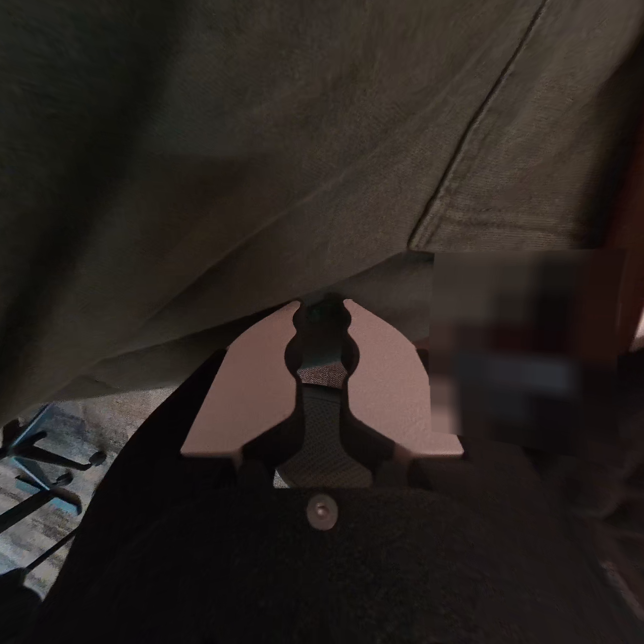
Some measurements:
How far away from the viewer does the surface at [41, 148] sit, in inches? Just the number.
2.8
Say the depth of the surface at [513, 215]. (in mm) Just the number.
109
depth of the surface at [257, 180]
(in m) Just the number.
0.097
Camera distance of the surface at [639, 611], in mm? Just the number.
93
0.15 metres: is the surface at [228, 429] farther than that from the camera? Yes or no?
no
